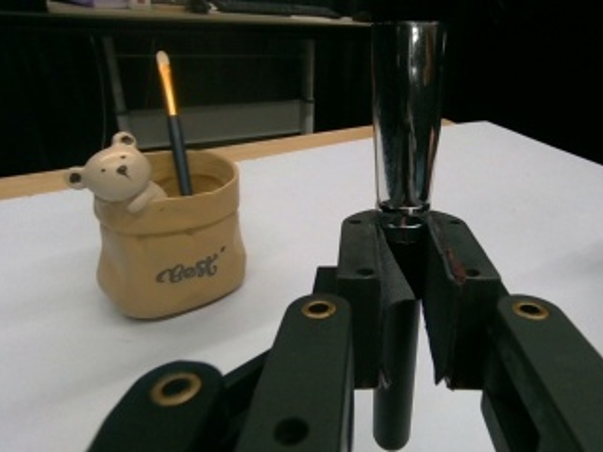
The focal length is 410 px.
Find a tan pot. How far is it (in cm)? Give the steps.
Position in the image: (170, 242)
Edges: (102, 238), (238, 196)
Size in pixels = √((238 - 102)² + (238 - 196)²) = 142 px
True size ≈ 7.3 cm
Depth = focal length × true size / size in pixels = 410 × 7.3 / 142 = 21.1 cm
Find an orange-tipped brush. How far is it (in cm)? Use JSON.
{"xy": [172, 104], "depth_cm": 25.2}
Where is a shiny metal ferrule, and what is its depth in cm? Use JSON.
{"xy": [407, 113], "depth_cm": 8.7}
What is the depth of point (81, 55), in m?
1.355
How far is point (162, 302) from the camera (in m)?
0.227
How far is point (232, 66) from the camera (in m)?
1.630
